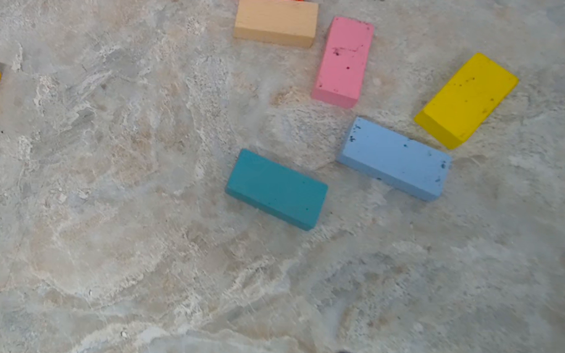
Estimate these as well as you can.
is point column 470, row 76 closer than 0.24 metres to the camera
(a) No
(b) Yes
a
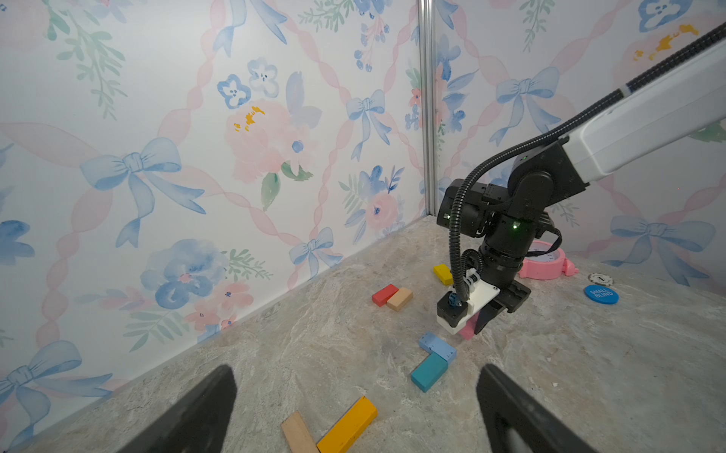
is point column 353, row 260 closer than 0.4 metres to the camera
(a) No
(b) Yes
a
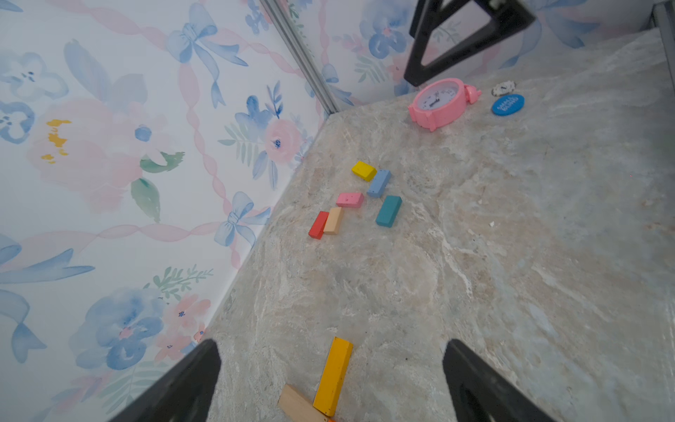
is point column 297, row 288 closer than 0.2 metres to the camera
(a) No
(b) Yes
a
